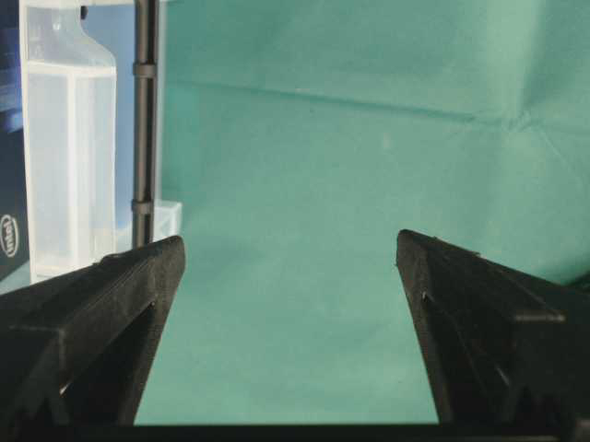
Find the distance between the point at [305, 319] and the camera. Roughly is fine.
39 cm.
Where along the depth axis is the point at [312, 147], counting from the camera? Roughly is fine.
35 cm.
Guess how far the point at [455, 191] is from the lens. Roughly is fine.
35 cm.
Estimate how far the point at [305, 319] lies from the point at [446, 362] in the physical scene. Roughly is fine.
27 cm.
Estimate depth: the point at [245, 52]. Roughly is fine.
34 cm.
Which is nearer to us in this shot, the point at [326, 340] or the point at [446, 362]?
The point at [446, 362].
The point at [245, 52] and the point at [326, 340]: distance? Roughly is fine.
19 cm.
